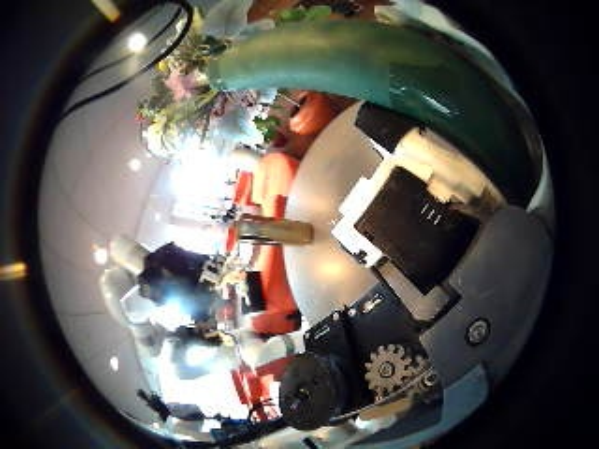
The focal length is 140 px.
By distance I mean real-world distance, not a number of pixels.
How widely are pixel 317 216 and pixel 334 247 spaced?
0.15 metres

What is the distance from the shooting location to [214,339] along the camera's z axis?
0.581 ft

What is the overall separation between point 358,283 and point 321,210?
293 millimetres

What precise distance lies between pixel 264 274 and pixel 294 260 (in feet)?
2.21

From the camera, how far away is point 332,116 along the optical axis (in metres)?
1.52

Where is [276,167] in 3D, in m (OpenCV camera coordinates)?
(-0.271, -0.780, 1.963)

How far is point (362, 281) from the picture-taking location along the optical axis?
1.147 feet

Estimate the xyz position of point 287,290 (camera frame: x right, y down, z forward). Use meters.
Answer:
(-0.069, 0.644, 1.227)

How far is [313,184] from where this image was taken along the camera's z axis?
23.53 inches

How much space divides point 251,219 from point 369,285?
1.290 ft

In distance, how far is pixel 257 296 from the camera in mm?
1108

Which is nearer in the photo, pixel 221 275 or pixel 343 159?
pixel 221 275

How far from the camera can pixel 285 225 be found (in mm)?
494

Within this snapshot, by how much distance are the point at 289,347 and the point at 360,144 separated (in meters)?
0.79

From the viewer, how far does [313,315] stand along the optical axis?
0.47 meters

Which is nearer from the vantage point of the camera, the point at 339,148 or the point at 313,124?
the point at 339,148

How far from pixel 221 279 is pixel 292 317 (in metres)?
1.77

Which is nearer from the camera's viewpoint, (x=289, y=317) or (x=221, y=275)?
(x=221, y=275)

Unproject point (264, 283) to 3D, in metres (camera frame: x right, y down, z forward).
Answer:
(-0.261, 0.542, 1.160)

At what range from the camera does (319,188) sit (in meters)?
0.56

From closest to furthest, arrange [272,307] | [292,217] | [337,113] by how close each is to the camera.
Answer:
[292,217] < [272,307] < [337,113]

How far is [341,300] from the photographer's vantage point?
0.39m

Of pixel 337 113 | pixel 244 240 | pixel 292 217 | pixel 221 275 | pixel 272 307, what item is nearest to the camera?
pixel 221 275
